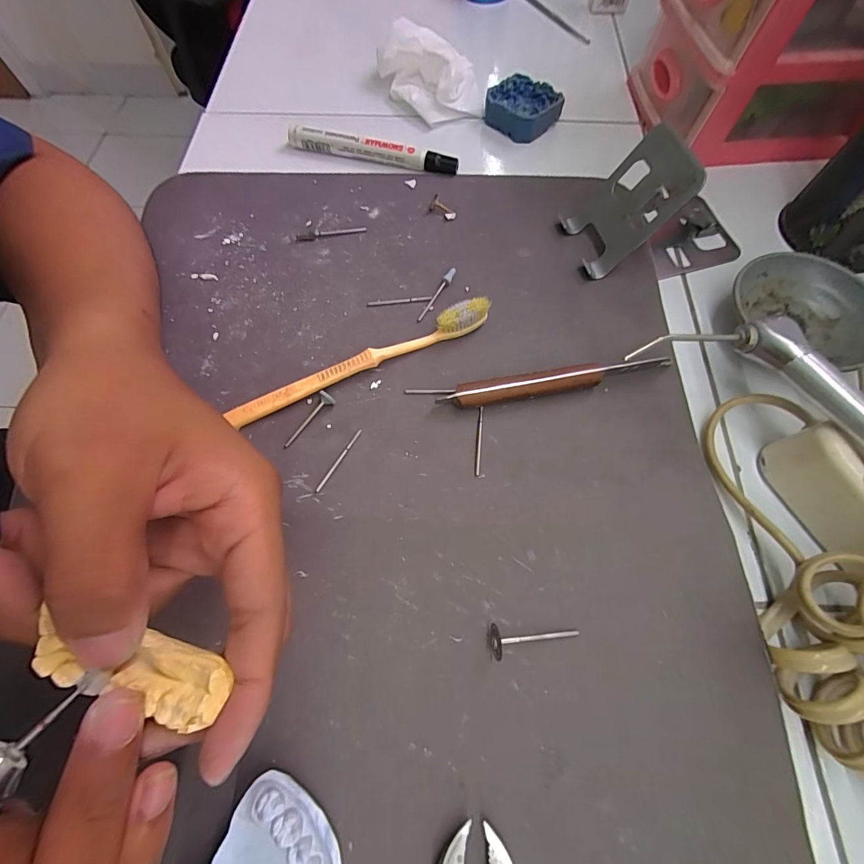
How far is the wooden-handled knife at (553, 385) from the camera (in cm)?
24.0
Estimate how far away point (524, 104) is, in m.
0.334
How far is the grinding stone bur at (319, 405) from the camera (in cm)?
23.3
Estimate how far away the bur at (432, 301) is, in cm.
27.0
